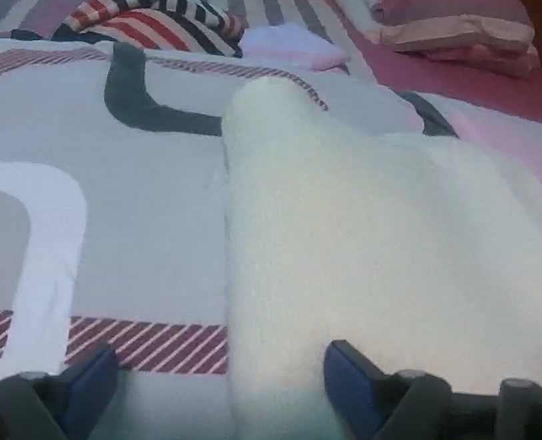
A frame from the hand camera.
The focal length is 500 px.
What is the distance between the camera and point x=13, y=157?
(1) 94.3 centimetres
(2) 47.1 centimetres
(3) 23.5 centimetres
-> (3)
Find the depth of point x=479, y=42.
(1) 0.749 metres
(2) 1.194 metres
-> (2)
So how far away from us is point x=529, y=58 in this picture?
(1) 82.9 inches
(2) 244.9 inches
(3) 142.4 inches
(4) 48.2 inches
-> (4)
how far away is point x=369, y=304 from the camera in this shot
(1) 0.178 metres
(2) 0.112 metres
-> (1)
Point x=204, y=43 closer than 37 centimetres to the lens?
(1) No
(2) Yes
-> (1)
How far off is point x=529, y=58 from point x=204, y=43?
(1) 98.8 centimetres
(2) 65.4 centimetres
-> (1)
